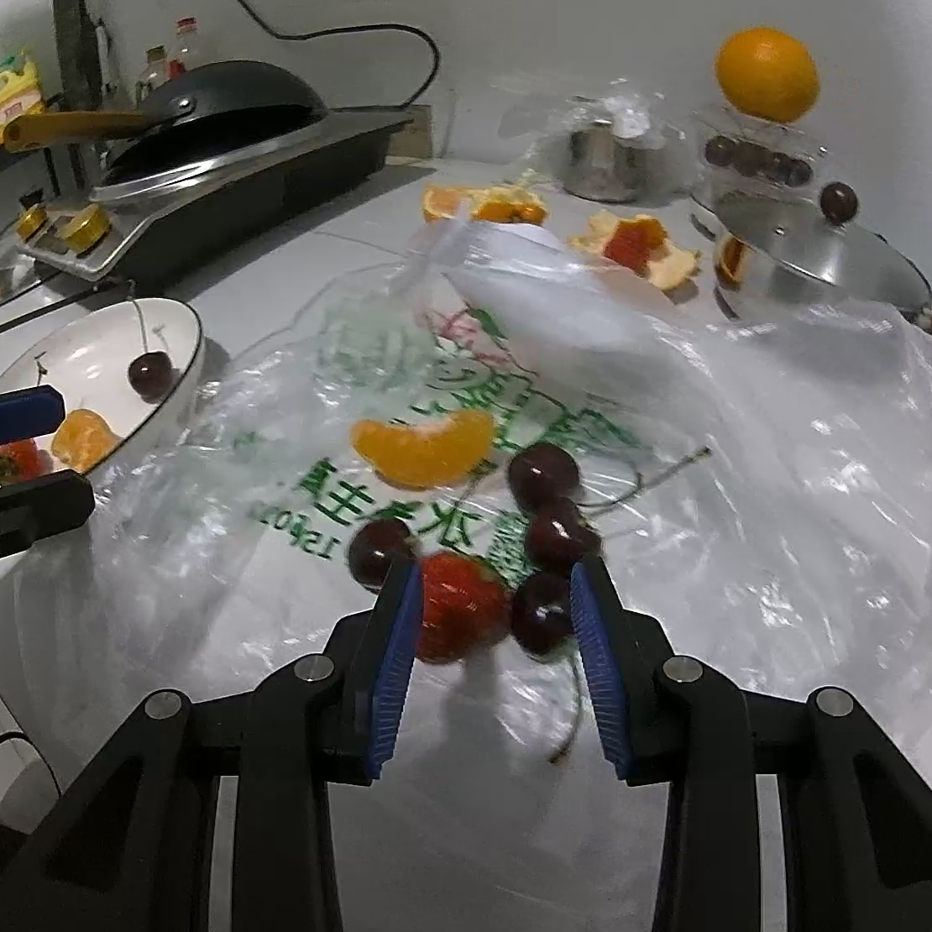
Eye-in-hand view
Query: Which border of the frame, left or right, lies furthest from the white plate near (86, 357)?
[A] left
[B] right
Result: B
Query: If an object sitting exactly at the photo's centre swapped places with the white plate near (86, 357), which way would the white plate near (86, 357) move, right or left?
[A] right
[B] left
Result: A
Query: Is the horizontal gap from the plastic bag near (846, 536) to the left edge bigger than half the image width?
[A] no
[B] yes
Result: B
